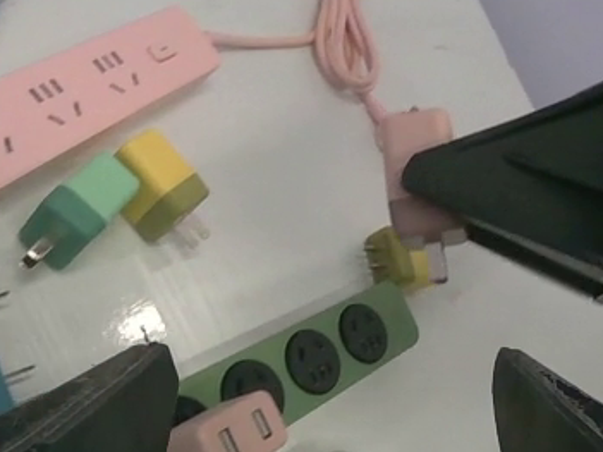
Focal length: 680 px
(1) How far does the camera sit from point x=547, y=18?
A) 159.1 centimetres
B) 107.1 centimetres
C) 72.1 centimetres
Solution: C)
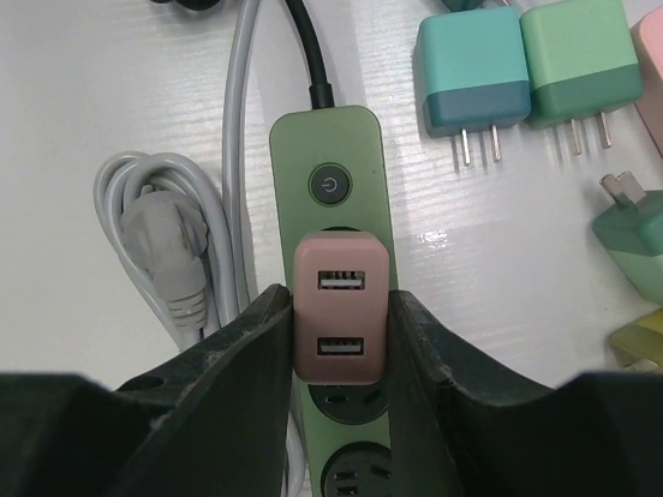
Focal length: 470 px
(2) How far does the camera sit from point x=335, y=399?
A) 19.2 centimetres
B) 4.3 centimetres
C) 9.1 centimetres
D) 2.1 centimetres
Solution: A)
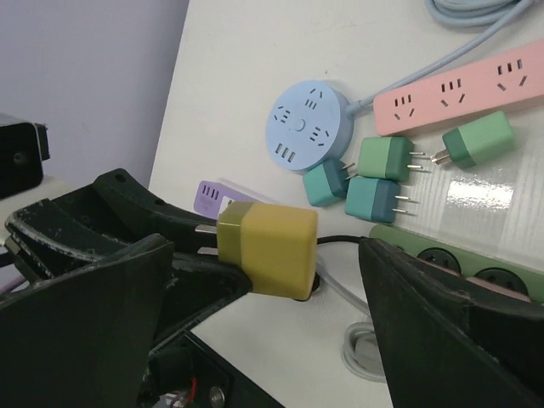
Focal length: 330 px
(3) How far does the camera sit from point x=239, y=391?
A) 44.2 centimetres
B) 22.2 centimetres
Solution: A)
